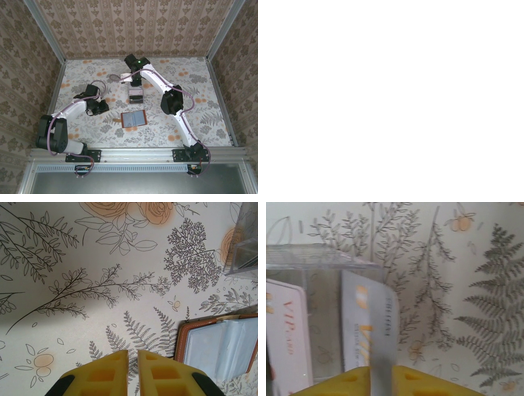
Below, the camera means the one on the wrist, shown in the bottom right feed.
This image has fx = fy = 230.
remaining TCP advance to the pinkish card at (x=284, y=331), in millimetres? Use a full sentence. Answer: Depth-wise, along the approach, the pinkish card at (x=284, y=331) lies in front of the fingers by 27 mm.
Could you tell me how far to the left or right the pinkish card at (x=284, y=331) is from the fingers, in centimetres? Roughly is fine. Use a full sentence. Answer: Measured sideways from the fingers, the position of the pinkish card at (x=284, y=331) is 5 cm to the left.
